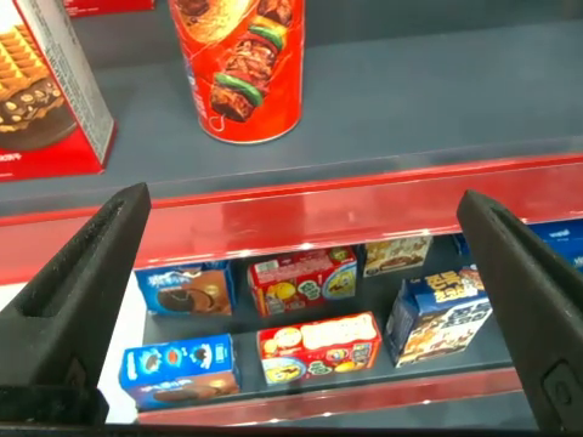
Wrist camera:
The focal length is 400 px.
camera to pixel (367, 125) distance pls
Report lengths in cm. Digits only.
24.0
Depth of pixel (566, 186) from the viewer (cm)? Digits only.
22.8
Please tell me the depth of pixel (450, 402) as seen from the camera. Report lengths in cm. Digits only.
54.7
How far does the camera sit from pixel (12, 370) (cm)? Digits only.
6.4
